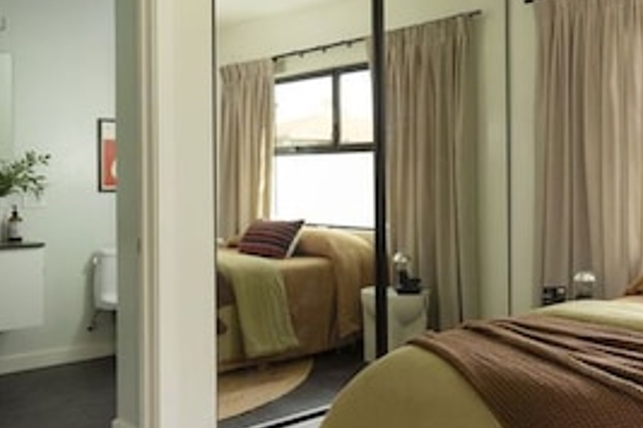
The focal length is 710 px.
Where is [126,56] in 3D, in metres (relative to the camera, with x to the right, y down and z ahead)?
(-0.80, -0.69, 3.26)

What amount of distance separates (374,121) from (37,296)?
95.1 inches

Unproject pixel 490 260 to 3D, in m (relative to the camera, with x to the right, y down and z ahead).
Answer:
(1.05, 0.29, 4.25)

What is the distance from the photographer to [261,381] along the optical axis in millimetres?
3656

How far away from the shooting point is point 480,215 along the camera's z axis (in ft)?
13.9

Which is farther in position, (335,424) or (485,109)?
(485,109)

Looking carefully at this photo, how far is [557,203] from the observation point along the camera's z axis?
381cm

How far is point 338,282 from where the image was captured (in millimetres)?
3738

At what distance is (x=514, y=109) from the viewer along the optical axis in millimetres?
4154

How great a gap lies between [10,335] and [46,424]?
1262 mm

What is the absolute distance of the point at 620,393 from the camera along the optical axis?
5.37 feet

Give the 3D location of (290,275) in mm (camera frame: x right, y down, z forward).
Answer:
(-123, 299, 3646)

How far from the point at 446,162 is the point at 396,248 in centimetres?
62

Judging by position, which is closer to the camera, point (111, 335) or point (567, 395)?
point (567, 395)

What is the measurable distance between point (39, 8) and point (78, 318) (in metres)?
2.05

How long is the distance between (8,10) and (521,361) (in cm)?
424

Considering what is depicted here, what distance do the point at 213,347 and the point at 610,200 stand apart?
2.06 metres

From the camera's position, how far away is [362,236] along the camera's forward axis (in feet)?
12.1

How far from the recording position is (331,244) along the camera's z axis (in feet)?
12.1

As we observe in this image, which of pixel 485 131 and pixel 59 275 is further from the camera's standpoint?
pixel 59 275

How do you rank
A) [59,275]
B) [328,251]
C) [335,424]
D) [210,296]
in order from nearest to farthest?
1. [335,424]
2. [210,296]
3. [328,251]
4. [59,275]

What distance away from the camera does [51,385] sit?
4629 millimetres

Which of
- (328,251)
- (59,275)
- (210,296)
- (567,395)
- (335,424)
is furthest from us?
(59,275)
